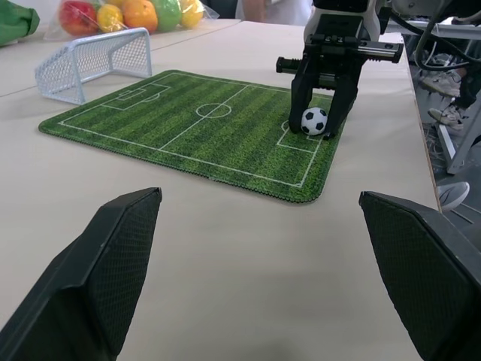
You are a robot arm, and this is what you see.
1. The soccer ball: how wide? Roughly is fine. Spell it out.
Twenty millimetres.
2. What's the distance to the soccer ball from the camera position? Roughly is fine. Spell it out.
Two hundred forty-one millimetres.
